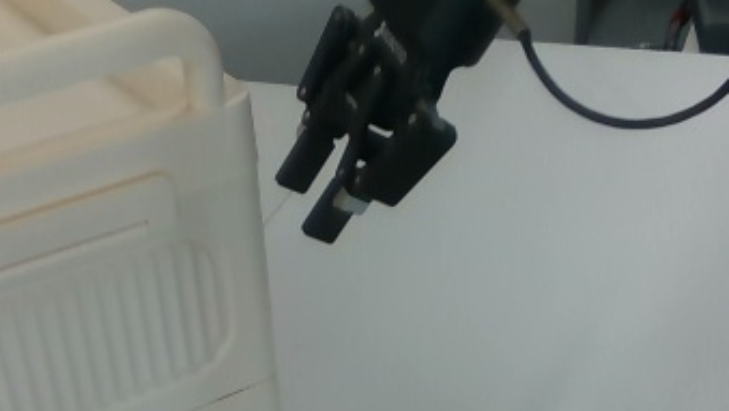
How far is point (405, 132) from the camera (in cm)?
69.3
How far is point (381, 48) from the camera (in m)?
0.732
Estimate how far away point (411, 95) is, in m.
0.703
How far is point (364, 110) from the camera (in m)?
0.721
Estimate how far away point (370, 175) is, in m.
0.710
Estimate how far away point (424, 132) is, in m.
0.689
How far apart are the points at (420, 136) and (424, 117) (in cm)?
1.0
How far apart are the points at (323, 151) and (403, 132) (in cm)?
10.6
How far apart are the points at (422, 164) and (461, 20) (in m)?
0.077
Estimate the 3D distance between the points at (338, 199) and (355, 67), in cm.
7.5
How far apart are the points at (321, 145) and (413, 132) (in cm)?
11.2
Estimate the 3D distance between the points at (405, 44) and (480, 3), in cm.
4.8
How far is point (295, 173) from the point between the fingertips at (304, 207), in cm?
2.7
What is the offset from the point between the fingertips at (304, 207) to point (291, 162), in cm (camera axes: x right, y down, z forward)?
-0.8, -2.8, 0.7
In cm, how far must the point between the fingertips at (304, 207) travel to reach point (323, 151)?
3.8
